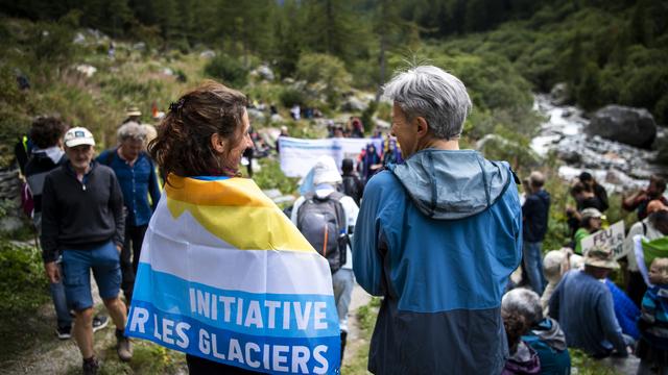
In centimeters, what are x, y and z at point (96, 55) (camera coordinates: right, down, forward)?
(-1240, -690, 2538)

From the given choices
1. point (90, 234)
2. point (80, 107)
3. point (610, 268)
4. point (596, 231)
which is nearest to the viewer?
point (90, 234)

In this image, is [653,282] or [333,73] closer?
[653,282]

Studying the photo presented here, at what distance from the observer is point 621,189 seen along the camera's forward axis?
17203 millimetres

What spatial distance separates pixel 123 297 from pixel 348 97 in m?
28.9

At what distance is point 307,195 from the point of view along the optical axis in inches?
150

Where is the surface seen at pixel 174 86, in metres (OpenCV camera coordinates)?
(-6.97, -4.41, 21.28)

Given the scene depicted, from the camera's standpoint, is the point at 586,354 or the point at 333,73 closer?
the point at 586,354

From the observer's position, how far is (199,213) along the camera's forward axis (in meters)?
1.59

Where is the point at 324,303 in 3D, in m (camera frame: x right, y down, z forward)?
(-0.03, 0.36, 1.51)

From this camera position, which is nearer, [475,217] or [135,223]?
[475,217]

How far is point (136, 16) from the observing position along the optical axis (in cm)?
4825

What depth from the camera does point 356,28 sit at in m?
42.1

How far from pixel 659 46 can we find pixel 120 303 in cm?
5669

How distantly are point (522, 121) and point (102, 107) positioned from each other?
2153 centimetres

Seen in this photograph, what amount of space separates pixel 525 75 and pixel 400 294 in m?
64.1

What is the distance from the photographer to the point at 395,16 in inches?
1478

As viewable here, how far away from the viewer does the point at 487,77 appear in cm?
3966

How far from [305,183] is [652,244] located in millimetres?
3096

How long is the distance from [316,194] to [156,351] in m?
1.81

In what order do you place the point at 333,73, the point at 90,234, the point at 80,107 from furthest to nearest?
the point at 333,73
the point at 80,107
the point at 90,234

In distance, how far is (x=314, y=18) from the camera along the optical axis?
4219 cm

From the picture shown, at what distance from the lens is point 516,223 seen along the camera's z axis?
5.76ft
